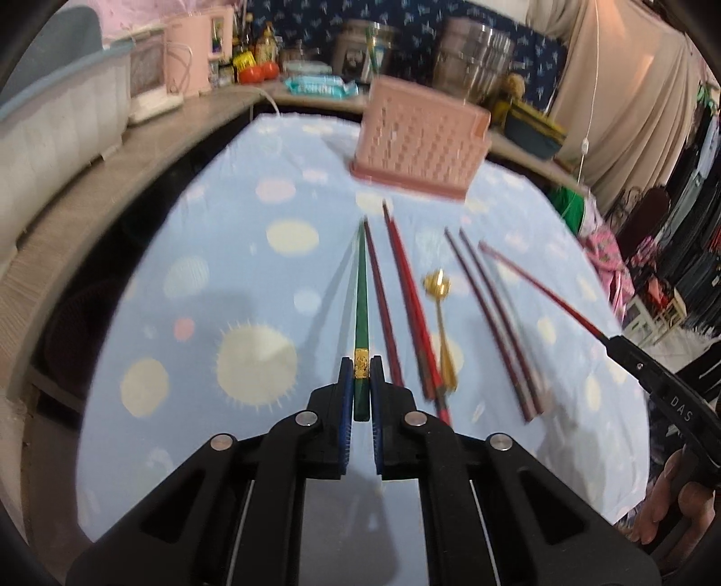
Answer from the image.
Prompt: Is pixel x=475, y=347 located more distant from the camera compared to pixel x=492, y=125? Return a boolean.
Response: false

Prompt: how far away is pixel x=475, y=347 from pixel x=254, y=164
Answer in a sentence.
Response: The 3D distance between pixel x=254, y=164 and pixel x=475, y=347 comes to 0.355 m.

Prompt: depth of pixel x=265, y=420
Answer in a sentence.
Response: Seen from the camera, pixel x=265, y=420 lies at a depth of 0.162 m.

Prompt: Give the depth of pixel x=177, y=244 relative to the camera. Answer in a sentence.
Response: The z-distance from the camera to pixel x=177, y=244 is 0.231 m.

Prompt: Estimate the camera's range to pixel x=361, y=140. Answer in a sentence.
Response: From the viewpoint of this photo, pixel x=361, y=140 is 0.331 m away.

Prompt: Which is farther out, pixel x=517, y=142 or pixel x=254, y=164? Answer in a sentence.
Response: Of pixel x=517, y=142 and pixel x=254, y=164, the more remote from the camera is pixel x=517, y=142.

